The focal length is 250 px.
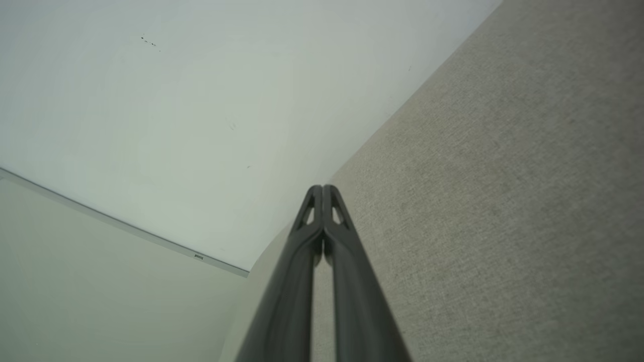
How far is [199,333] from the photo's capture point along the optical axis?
98.1 centimetres

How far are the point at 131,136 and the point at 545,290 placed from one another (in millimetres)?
930

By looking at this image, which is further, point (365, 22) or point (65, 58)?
point (65, 58)

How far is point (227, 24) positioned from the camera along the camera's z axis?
0.520m

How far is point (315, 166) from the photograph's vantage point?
2.385 ft

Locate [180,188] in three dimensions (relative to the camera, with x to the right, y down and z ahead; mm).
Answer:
(-480, 35, 839)

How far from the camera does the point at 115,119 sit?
68.9 centimetres

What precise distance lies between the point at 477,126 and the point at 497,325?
0.170 metres

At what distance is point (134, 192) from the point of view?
2.864ft

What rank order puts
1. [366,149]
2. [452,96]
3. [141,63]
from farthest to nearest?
1. [141,63]
2. [366,149]
3. [452,96]

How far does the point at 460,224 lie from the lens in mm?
202

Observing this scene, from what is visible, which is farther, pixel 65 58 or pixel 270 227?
pixel 270 227

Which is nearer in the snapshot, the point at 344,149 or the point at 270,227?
the point at 344,149

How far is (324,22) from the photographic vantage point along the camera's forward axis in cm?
50.4

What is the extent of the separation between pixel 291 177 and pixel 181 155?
0.341 meters

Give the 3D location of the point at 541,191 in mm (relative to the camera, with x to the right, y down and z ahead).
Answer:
(149, 9, 162)

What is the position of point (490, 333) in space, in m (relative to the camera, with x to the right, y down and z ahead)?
(0.108, 0.099, 0.152)

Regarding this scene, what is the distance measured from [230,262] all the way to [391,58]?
103.1 centimetres

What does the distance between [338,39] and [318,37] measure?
1.74 inches

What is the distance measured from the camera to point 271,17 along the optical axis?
506mm

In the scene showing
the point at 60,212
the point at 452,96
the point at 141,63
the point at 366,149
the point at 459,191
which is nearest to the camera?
the point at 459,191

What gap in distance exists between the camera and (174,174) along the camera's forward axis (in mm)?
799

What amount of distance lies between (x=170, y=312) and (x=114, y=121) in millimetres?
753
